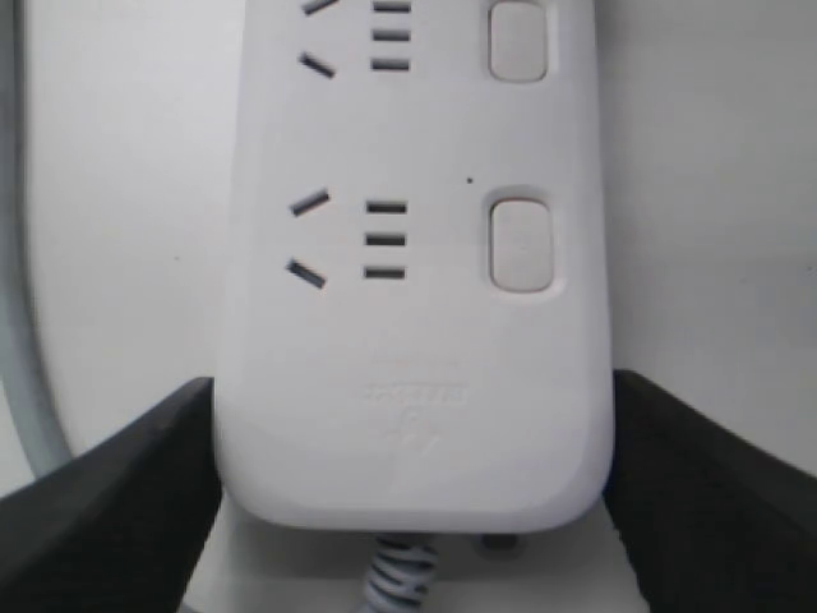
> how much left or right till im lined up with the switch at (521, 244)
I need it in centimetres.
Right 1.9 centimetres
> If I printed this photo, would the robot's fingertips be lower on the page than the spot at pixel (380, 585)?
No
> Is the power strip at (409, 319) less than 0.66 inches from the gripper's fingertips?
No
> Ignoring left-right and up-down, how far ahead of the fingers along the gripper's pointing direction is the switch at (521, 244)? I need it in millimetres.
Roughly 6 millimetres
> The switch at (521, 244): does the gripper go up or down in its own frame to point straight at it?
Up
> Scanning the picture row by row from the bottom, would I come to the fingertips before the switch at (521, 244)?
Yes
